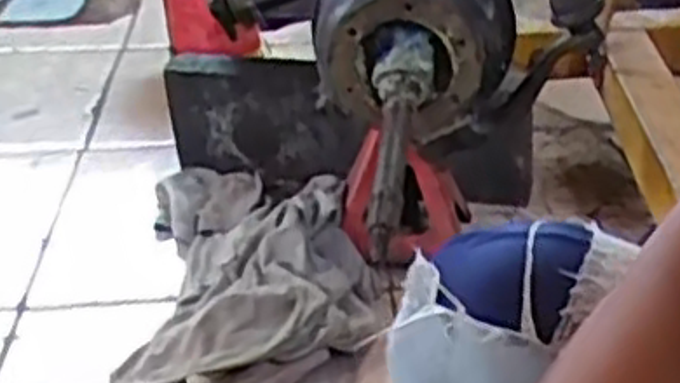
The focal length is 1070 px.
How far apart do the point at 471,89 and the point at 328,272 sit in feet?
0.967

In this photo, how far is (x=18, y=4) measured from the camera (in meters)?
1.764

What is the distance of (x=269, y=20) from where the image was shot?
1237mm

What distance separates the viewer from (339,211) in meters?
1.136

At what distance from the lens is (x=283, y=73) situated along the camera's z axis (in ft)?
4.333

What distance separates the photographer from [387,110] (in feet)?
3.021

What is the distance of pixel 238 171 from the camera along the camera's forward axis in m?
1.317

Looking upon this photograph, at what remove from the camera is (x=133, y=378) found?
3.436ft

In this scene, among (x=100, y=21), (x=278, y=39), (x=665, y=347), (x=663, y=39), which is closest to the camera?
(x=665, y=347)

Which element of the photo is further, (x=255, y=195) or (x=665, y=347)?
(x=255, y=195)

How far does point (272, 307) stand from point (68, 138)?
24.95 inches

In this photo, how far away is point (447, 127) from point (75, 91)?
0.783 meters

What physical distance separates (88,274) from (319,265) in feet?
1.037

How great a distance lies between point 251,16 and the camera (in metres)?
1.250

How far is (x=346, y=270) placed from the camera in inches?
44.28

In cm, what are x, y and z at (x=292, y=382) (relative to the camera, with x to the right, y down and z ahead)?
(-4.4, 17.7, 100.4)

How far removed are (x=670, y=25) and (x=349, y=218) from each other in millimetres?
459

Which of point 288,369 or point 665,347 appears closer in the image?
point 665,347

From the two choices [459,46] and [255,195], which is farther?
[255,195]

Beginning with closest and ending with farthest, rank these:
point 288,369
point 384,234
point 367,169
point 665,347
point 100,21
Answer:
point 665,347 < point 384,234 < point 288,369 < point 367,169 < point 100,21

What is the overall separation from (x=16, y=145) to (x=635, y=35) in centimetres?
83.6

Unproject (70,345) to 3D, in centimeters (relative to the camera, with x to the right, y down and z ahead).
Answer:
(-27.1, 15.6, 111.3)

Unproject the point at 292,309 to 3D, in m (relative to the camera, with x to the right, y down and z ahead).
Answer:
(-0.045, 0.113, 1.036)
